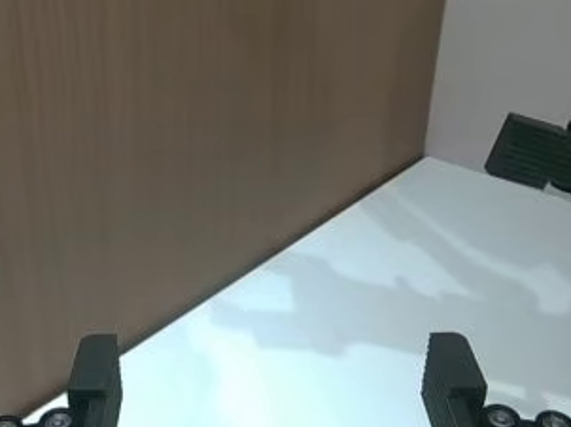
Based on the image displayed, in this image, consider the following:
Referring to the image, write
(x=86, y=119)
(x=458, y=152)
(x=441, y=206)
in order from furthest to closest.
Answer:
(x=458, y=152) > (x=441, y=206) > (x=86, y=119)

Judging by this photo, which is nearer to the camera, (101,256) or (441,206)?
(101,256)

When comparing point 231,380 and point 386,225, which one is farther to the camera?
point 386,225

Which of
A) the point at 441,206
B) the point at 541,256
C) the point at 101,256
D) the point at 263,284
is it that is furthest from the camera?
the point at 441,206

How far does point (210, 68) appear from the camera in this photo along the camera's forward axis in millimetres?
495

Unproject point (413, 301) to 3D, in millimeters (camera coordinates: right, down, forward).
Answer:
(101, 70, 602)

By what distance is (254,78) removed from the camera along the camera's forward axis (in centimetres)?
53.9

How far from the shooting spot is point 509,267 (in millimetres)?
663

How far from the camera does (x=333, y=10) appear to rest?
23.42 inches

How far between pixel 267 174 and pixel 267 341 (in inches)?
5.42

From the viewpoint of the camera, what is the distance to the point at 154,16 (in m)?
0.434

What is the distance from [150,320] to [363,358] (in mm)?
155

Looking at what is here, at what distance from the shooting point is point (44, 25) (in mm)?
373

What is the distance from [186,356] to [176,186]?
0.118 m

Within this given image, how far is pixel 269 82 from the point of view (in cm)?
55.7

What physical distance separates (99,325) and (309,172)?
24.4 centimetres

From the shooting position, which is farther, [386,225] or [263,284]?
[386,225]

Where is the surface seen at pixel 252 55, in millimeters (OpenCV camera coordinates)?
(-24, -112, 528)

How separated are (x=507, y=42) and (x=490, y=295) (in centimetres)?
27.2

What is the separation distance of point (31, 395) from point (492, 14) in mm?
555

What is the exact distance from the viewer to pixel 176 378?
0.492 m

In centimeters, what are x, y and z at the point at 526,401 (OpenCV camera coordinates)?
(16.1, 12.6, 50.7)

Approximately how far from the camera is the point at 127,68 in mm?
432
